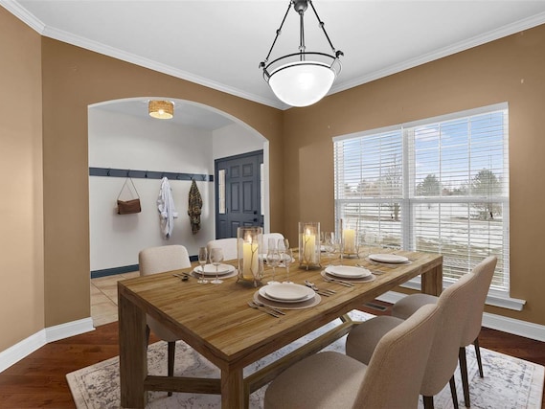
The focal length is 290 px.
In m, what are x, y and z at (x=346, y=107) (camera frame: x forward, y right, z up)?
(3.69, 0.93, 1.23)

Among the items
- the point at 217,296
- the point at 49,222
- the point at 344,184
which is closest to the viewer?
the point at 217,296

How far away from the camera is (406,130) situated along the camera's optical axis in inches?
128

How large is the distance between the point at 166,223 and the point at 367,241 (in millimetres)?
3817

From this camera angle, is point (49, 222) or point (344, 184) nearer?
point (49, 222)

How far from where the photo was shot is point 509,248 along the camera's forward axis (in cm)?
266

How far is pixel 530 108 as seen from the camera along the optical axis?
251 cm

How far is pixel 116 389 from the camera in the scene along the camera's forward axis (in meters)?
1.76

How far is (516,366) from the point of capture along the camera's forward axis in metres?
2.08

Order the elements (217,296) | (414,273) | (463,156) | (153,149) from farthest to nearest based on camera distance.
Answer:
1. (153,149)
2. (463,156)
3. (414,273)
4. (217,296)

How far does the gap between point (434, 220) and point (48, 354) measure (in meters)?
3.73

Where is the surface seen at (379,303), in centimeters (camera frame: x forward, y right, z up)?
(340, 125, -115)

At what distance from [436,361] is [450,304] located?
0.90 feet

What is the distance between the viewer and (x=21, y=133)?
215 centimetres

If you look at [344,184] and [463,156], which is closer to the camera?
[463,156]

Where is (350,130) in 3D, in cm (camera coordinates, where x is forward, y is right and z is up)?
(365, 97, 93)

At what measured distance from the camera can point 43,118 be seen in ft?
7.68

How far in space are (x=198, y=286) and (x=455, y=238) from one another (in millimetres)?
2685

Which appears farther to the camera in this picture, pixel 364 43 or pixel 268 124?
pixel 268 124

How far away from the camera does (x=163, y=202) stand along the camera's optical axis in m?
4.96

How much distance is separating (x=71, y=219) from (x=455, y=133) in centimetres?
375

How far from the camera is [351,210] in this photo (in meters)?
3.73

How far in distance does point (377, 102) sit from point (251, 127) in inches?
64.8
